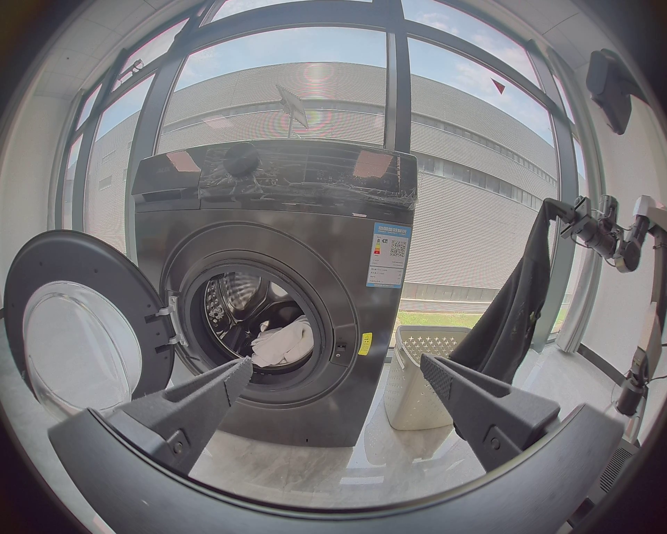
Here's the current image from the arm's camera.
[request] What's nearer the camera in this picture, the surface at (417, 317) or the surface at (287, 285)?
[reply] The surface at (287, 285)
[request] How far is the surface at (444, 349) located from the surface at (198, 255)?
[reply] 37.0 inches
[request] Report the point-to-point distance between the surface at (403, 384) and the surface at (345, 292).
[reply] 18.6 inches
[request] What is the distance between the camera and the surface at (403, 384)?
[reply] 21.2 inches
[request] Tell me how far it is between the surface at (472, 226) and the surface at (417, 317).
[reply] 22.7 inches
